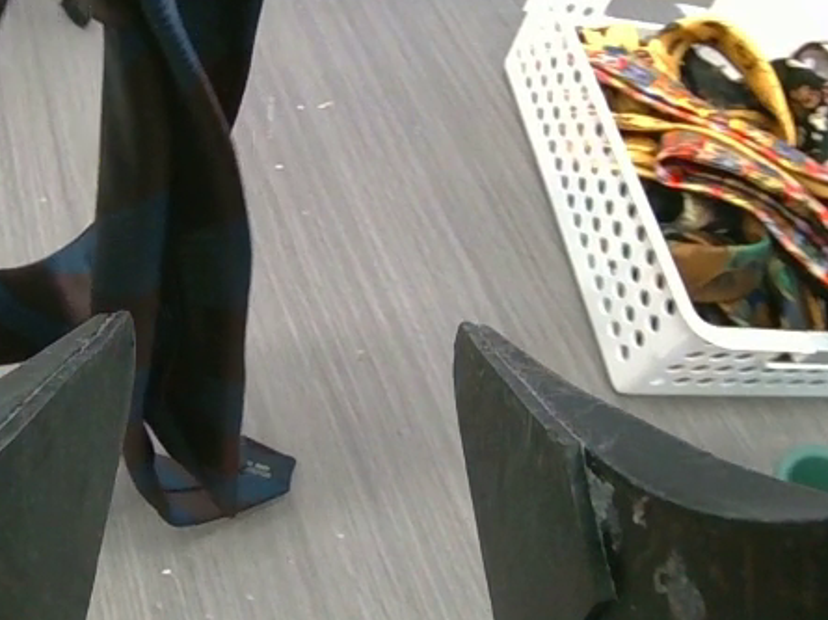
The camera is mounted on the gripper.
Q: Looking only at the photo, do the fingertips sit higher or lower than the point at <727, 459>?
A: higher
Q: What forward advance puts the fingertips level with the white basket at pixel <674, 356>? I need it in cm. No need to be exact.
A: 13 cm
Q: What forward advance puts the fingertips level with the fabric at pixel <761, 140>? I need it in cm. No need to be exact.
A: 28 cm
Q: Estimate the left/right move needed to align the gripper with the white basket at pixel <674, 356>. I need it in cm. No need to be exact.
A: right by 19 cm
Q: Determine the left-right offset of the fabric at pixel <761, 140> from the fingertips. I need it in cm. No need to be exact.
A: right by 28 cm
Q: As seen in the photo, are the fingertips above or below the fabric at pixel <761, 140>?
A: below
